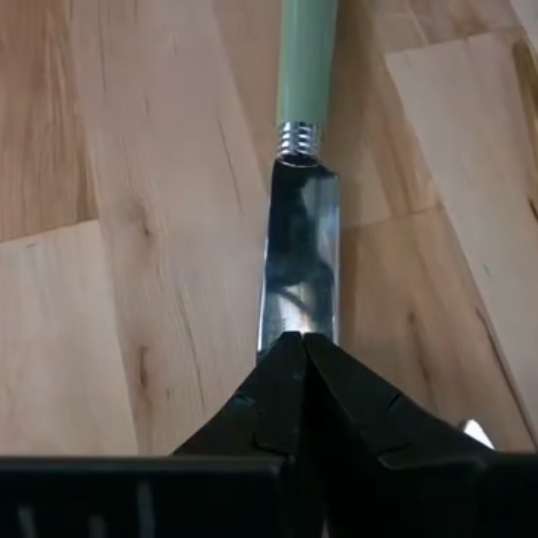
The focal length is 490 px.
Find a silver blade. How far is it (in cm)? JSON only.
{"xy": [299, 254], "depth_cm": 10.8}
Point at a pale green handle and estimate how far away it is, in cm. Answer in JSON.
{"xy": [307, 62], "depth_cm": 11.6}
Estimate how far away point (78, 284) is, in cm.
10.8
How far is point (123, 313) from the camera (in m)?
0.107
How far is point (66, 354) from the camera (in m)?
0.104
